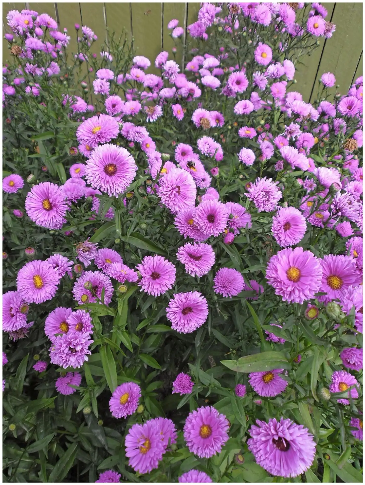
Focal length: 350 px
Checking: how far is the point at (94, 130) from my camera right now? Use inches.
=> 12.0
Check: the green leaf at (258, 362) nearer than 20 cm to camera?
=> No
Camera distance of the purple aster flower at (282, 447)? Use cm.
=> 22.2
